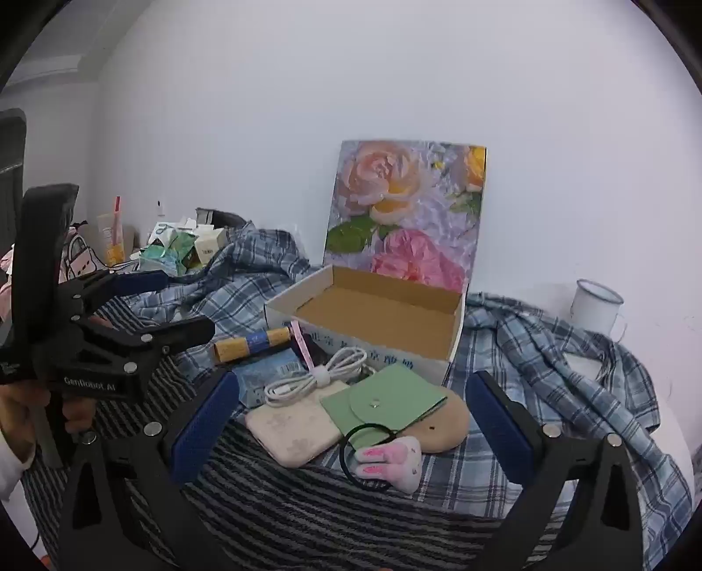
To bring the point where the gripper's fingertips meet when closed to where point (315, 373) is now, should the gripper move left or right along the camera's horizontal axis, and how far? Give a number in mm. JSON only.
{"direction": "left", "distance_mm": 35}

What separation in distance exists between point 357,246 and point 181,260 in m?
0.376

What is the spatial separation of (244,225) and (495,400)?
0.672 meters

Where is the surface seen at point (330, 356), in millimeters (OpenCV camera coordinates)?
(-24, 73, 303)

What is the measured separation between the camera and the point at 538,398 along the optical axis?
0.788ft

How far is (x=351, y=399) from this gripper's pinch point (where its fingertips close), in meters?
0.119

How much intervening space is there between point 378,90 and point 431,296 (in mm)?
446

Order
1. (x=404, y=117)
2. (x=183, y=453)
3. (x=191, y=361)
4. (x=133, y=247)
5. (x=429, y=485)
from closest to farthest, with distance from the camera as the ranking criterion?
(x=183, y=453) → (x=429, y=485) → (x=191, y=361) → (x=404, y=117) → (x=133, y=247)

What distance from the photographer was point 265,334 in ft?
0.903

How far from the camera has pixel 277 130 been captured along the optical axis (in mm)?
582

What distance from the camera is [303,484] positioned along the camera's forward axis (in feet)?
0.513

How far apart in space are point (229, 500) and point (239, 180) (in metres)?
0.759

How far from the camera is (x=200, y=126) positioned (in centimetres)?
67.9

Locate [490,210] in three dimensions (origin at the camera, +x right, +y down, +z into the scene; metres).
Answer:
(0.271, -0.161, 0.456)

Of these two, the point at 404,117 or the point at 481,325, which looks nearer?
the point at 481,325

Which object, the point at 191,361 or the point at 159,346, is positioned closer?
the point at 159,346

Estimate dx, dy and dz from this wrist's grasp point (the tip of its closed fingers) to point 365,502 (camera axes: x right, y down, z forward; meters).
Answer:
(0.009, 0.106, 0.015)

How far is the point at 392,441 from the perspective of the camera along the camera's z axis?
185mm

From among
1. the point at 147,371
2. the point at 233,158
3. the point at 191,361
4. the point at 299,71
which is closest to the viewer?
the point at 147,371

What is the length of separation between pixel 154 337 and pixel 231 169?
71.9 cm

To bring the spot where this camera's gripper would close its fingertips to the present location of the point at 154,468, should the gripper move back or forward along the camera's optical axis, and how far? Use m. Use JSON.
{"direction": "back", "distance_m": 0.084}

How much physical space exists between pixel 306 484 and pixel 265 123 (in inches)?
29.68

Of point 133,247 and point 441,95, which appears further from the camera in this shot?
point 133,247

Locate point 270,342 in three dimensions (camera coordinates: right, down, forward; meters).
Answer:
(-0.086, 0.053, 0.277)

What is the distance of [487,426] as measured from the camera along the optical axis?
8.2 centimetres

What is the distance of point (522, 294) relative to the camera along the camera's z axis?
48.2cm

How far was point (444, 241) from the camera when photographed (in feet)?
1.501
